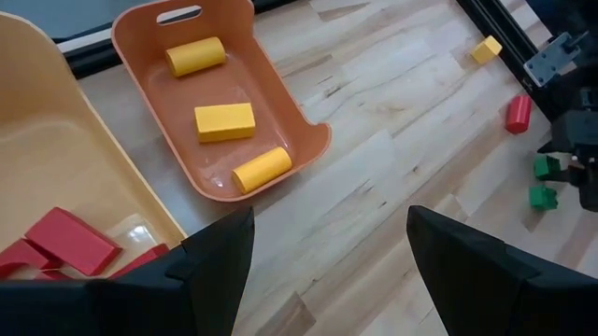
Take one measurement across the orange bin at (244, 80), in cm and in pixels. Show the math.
Real size ≈ 13.9 cm
Opposite edges: (157, 122), (268, 59)
Apparent size = √((268 − 157)² + (122 − 59)²) = 128 px
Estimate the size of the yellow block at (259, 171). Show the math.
Real size ≈ 6.3 cm
Opposite edges: (236, 183), (288, 156)
Apparent size = √((288 − 236)² + (183 − 156)²) = 59 px
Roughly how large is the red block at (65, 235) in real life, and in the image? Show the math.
Real size ≈ 6.4 cm
Opposite edges: (40, 219), (108, 263)
Apparent size = √((108 − 40)² + (263 − 219)²) = 81 px
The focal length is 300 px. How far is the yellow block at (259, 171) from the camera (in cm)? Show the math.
Depth = focal length × real size / apparent size = 300 × 6.3 / 59 = 32.0 cm
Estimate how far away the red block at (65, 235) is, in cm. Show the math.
Depth = focal length × real size / apparent size = 300 × 6.4 / 81 = 23.7 cm
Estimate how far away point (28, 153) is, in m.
0.280
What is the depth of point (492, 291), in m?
0.064
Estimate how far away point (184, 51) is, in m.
0.330
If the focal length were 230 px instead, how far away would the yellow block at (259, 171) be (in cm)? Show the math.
Depth = focal length × real size / apparent size = 230 × 6.3 / 59 = 24.6 cm
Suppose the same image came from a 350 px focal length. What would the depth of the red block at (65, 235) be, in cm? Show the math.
Depth = focal length × real size / apparent size = 350 × 6.4 / 81 = 27.7 cm
